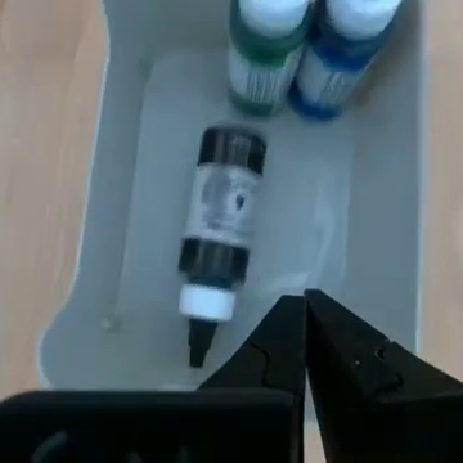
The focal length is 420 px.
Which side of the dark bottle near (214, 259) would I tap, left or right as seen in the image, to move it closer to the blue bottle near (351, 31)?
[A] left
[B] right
[A] left
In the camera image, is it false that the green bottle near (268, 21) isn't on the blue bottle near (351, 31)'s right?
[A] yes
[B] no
[B] no
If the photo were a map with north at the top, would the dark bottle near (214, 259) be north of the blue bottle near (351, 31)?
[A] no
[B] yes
[A] no
